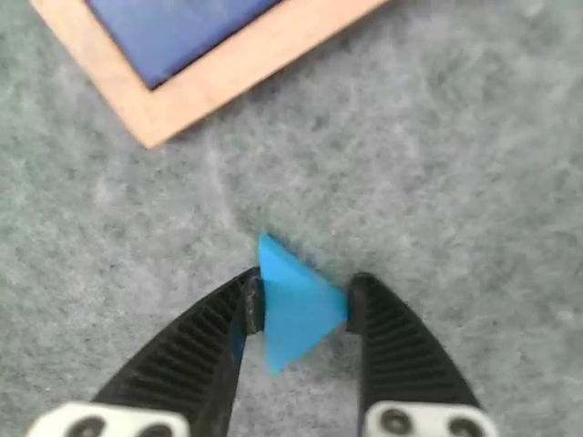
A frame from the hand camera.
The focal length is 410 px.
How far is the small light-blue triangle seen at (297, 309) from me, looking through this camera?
The small light-blue triangle seen at (297, 309) is at a depth of 12.4 cm.
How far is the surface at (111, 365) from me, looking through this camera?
The surface at (111, 365) is at a depth of 14.6 cm.
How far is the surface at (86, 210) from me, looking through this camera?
The surface at (86, 210) is at a depth of 11.7 cm.
